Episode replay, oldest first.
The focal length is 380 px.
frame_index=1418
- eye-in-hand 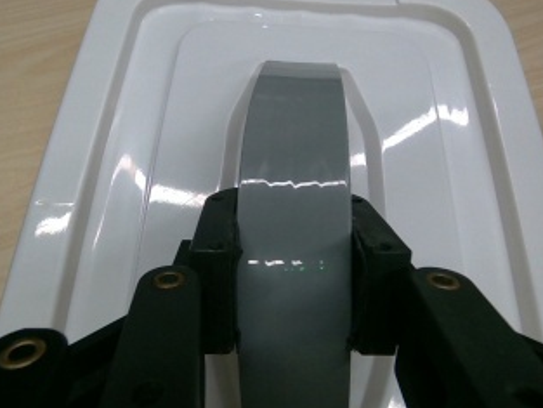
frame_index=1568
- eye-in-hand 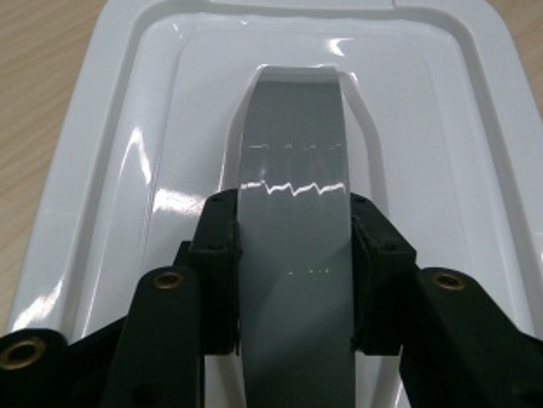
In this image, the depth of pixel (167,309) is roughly 6.2 cm.
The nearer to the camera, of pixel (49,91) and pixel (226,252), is pixel (226,252).
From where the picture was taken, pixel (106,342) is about 6.6 cm away.
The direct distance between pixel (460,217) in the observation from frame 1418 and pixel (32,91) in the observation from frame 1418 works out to 19.2 cm.
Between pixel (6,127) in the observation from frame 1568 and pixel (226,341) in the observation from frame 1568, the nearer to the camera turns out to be pixel (226,341) in the observation from frame 1568.
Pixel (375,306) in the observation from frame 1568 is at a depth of 7.7 cm.
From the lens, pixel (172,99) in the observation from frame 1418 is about 13.5 cm away.
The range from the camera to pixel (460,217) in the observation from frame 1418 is 12.2 cm.
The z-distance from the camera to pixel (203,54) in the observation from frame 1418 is 14.4 cm.
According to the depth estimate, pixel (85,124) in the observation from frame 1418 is 12.0 cm from the camera.
